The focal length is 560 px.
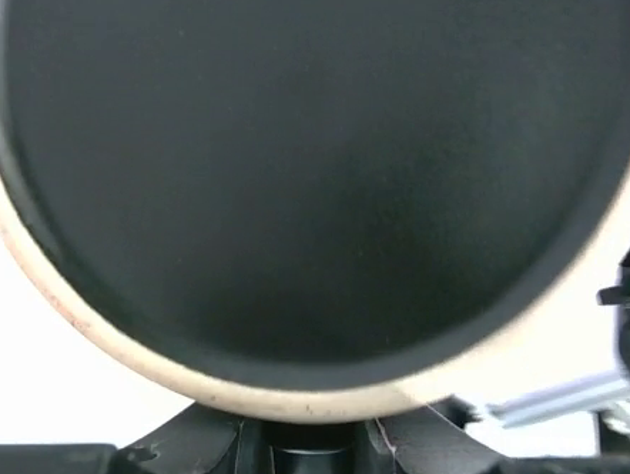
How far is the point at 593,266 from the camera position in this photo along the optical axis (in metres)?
0.07

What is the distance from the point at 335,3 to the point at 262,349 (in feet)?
0.16

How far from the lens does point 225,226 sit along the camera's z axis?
0.256ft

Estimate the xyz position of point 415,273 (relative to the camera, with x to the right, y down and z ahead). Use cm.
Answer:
(1.4, 0.5, 7.6)

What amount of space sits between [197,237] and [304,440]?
38 millimetres

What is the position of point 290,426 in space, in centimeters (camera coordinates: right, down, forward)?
(-0.4, 3.0, 8.6)

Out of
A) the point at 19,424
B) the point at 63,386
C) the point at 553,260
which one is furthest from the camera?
the point at 63,386

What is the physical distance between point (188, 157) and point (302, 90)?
18mm

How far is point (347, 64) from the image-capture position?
7.6 cm

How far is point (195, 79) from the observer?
7.8cm

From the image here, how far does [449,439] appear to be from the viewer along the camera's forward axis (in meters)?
0.07

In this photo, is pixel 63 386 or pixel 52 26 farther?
pixel 63 386

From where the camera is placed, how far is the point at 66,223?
80 mm

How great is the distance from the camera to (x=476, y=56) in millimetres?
76

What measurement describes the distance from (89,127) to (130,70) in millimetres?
10

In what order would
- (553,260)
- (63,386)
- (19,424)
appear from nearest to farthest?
(553,260), (19,424), (63,386)

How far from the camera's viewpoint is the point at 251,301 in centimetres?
7.8

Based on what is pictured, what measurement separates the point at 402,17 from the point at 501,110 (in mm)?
18

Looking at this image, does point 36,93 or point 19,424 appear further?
point 19,424

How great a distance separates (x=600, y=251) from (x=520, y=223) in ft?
0.04

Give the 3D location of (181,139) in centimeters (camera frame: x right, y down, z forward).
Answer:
(-1.9, -1.3, 7.8)

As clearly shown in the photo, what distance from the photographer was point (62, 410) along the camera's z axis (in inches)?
14.21
